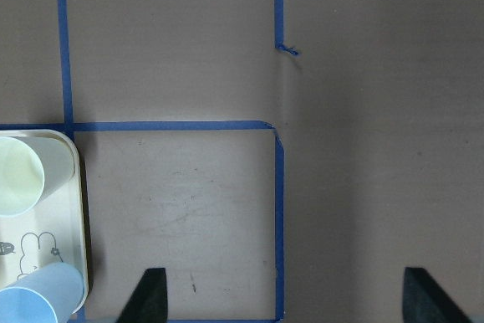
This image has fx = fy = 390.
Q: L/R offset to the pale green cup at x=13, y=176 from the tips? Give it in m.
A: left: 0.283
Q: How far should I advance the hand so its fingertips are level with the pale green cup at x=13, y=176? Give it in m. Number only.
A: 0.262
